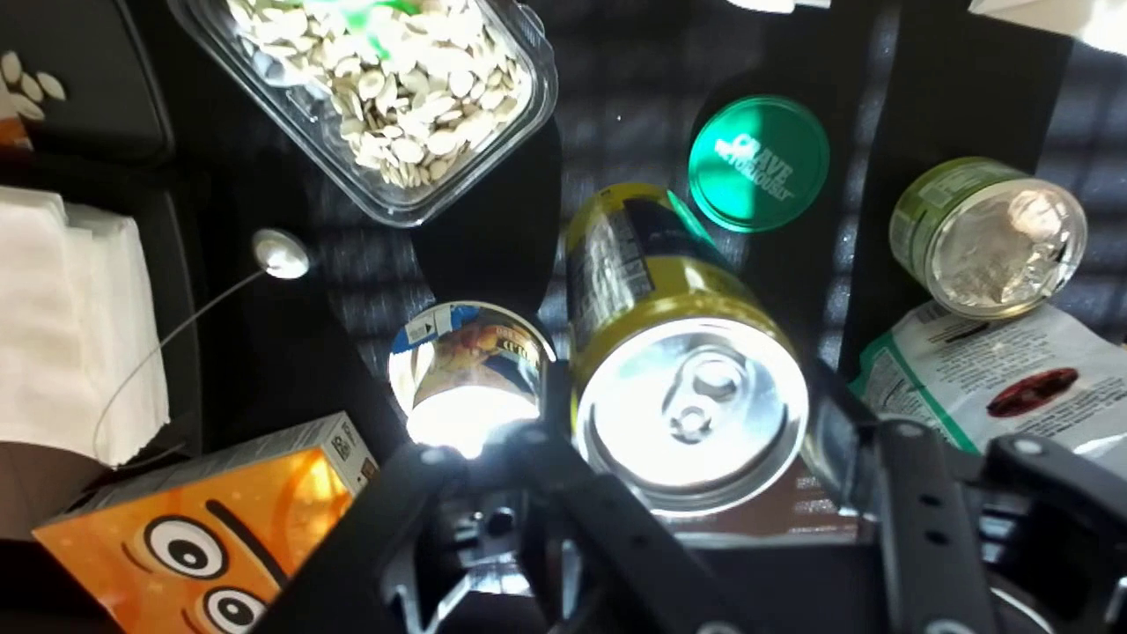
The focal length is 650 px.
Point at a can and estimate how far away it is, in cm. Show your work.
Location: (988, 227)
Edge pixels: (956, 312), (1013, 168)
Span in the image = √((1013 - 956)² + (312 - 168)²) = 155 px
Physical span ≈ 8.6 cm
Depth = focal length · physical span / span in the image = 650 · 8.6 / 155 = 36.1 cm
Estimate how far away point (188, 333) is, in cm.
44.6
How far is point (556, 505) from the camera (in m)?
0.095
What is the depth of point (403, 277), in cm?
46.2
